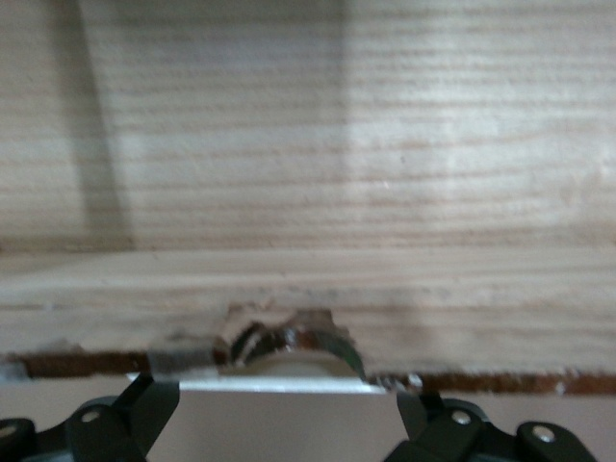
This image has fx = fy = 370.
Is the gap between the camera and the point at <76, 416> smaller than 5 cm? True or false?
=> False.
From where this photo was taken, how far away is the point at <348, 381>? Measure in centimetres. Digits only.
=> 15.0
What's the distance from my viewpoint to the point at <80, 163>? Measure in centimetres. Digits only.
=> 16.0
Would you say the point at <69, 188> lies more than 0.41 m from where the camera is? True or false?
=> False.
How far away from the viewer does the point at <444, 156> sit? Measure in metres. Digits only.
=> 0.152
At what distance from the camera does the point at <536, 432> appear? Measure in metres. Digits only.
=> 0.097
